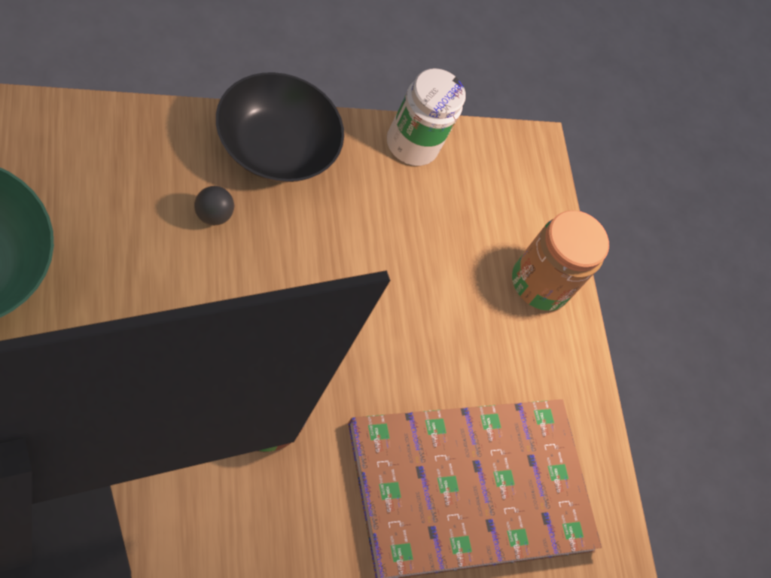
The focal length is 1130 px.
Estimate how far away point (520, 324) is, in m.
1.281
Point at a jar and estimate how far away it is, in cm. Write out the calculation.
Pixel: (560, 260)
Edges: (524, 300), (595, 219)
Apparent size = √((595 − 524)² + (300 − 219)²) = 108 px
True size ≈ 12.4 cm
Depth = focal length × true size ÷ apparent size = 1130 × 12.4 ÷ 108 = 129.7 cm
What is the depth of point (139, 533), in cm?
106.4
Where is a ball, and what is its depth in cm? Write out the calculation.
Pixel: (214, 205)
Edges: (194, 205), (233, 205)
Apparent size = 233 − 194 = 39 px
True size ≈ 4.1 cm
Depth = focal length × true size ÷ apparent size = 1130 × 4.1 ÷ 39 = 118.8 cm
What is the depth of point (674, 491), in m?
2.096
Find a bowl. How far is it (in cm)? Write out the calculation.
Pixel: (279, 126)
Edges: (216, 127), (343, 127)
Apparent size = 343 − 216 = 127 px
True size ≈ 14.4 cm
Depth = focal length × true size ÷ apparent size = 1130 × 14.4 ÷ 127 = 128.1 cm
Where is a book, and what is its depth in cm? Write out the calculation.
Pixel: (470, 488)
Edges: (464, 408), (486, 566)
Apparent size = √((486 − 464)² + (566 − 408)²) = 160 px
True size ≈ 16.5 cm
Depth = focal length × true size ÷ apparent size = 1130 × 16.5 ÷ 160 = 116.5 cm
